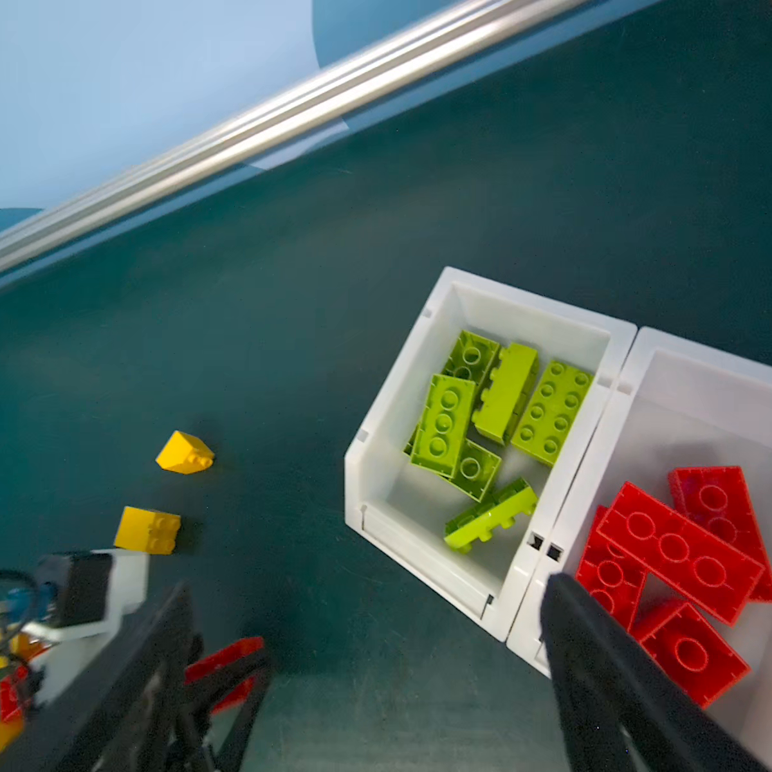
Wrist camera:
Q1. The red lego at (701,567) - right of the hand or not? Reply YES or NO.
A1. YES

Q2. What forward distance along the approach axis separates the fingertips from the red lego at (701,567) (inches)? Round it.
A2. Looks like 3 in.

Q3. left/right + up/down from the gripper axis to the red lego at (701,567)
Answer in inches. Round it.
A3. Move 7 in right and 4 in down.

